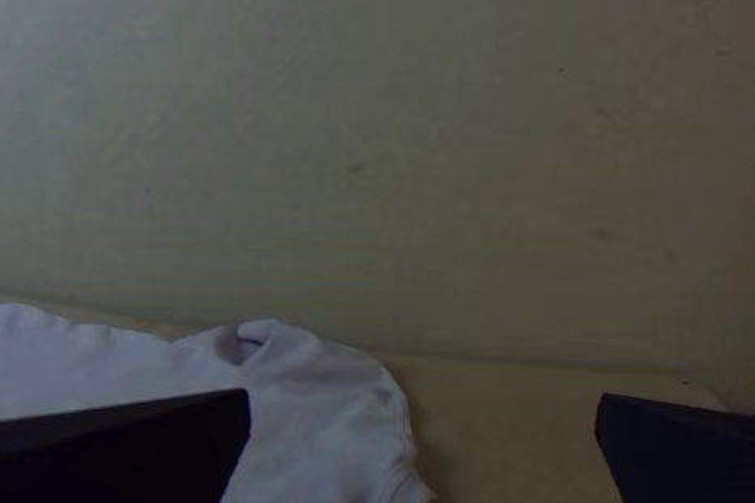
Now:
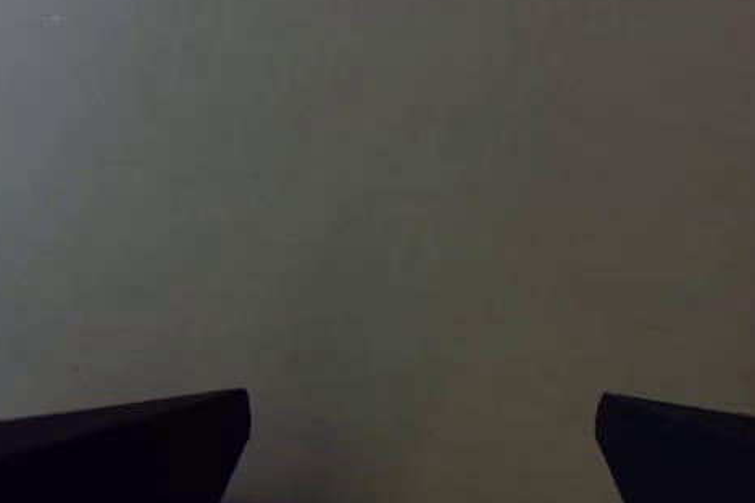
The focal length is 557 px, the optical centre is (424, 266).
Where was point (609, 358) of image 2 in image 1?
[628, 178]
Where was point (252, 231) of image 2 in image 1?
[331, 56]
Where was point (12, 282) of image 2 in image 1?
[103, 117]
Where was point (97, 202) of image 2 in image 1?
[201, 39]
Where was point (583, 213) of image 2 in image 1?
[596, 48]
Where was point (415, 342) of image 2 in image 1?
[460, 151]
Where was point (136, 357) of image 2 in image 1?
[208, 175]
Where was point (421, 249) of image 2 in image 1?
[468, 70]
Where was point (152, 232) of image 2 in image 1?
[245, 61]
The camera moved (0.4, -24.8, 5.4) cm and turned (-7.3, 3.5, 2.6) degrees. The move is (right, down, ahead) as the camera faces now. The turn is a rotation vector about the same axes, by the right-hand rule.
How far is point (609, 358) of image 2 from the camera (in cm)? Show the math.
Same point in image 1: (628, 178)
Lens distortion: too large to triangulate
Estimated depth ≈ 47.1 cm
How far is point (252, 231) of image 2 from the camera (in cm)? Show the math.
Same point in image 1: (331, 56)
Lens distortion: too large to triangulate
Estimated depth ≈ 44.2 cm
